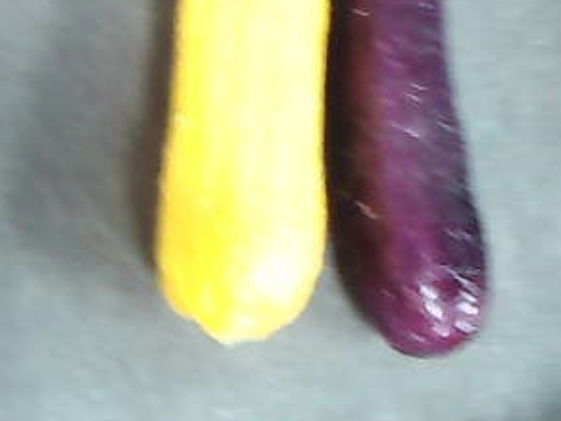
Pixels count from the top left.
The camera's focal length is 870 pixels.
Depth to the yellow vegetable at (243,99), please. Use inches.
8.6

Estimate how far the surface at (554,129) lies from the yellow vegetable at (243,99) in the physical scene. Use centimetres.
15.2

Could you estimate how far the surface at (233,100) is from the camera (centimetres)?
21.8

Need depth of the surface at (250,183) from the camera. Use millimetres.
212

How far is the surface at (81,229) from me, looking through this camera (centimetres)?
23.1

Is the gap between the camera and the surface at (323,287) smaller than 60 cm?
yes

